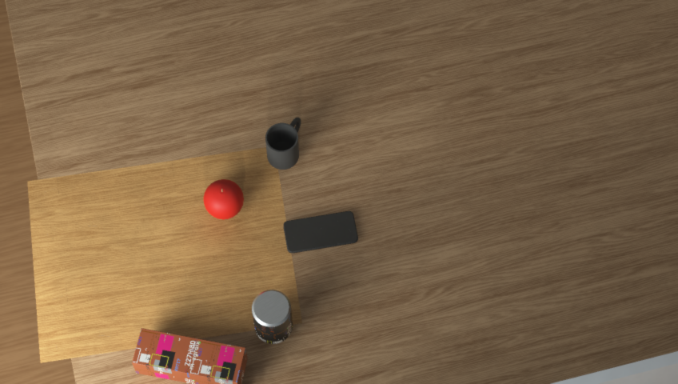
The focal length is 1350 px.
[INFO] the phone at [320, 232] range from camera: 8.9 feet.
[INFO] the can at [272, 316] distance from lens: 8.3 feet.
[INFO] distance from camera to the mug at [283, 144]: 9.2 feet.
[INFO] depth of the box at [188, 358]: 8.3 feet.
[INFO] lens-to-spot at pixel [286, 126] distance: 9.0 feet.
[INFO] the spot at pixel [101, 229] observed depth: 8.9 feet.
